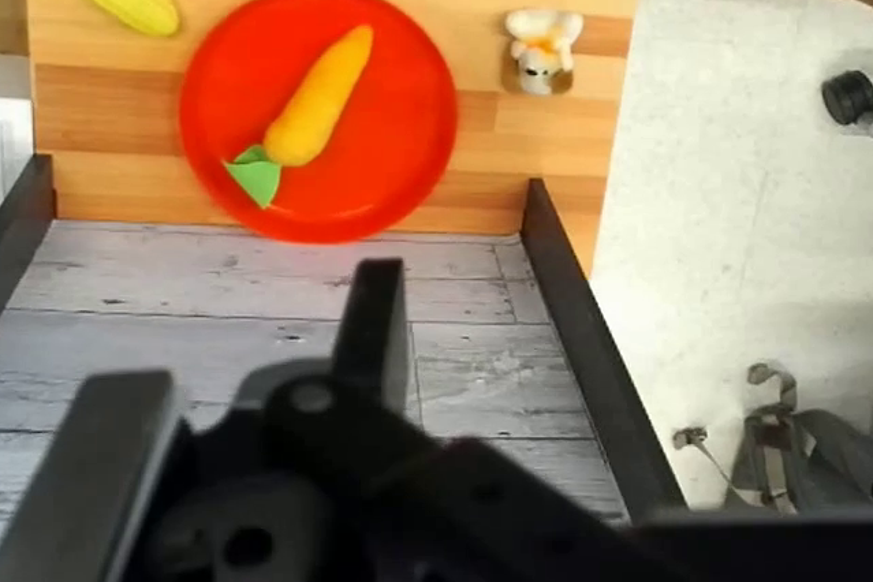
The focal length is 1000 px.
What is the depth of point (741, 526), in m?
0.093
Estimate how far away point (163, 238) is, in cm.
68.0
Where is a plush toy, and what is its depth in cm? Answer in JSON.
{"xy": [545, 30], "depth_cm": 63.0}
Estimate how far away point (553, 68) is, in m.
0.631
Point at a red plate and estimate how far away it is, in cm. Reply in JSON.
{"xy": [369, 181], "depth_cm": 68.8}
